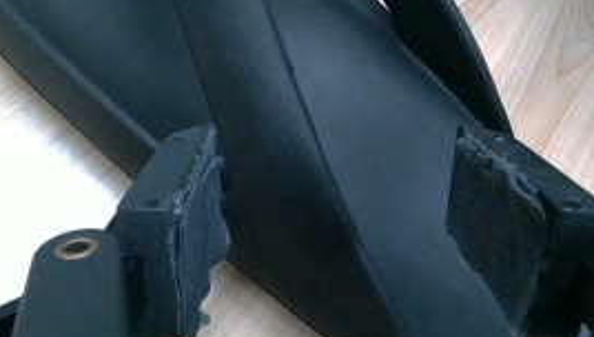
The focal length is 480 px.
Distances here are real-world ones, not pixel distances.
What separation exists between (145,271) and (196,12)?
5.4 centimetres

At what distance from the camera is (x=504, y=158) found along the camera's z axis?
0.290ft

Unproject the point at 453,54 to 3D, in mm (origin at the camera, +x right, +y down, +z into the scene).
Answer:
(60, -44, 184)

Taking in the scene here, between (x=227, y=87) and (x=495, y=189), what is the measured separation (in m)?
0.056

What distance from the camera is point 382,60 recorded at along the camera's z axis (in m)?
0.183

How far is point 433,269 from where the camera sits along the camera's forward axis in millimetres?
159

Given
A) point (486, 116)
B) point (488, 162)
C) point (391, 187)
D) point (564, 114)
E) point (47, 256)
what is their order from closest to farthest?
1. point (47, 256)
2. point (488, 162)
3. point (391, 187)
4. point (486, 116)
5. point (564, 114)

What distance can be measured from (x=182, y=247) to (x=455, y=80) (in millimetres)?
146

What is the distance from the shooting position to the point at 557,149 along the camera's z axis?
0.213 meters

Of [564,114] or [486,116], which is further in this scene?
[564,114]

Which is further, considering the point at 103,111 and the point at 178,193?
the point at 103,111

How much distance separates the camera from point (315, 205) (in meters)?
0.100

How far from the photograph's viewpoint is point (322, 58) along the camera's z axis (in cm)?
17.8

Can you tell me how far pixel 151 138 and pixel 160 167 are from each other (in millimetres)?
54

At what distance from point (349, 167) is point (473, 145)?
0.240 ft

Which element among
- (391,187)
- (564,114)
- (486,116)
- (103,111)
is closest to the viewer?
(103,111)

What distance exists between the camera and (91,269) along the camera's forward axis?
0.065m

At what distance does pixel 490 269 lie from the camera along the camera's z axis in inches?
3.64

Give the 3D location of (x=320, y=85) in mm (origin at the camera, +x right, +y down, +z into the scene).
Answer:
(8, -30, 174)

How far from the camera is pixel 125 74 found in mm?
144

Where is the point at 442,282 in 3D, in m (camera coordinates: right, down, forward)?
(0.047, 0.037, 0.156)

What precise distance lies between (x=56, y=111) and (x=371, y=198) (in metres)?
0.107

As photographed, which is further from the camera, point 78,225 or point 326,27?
point 326,27
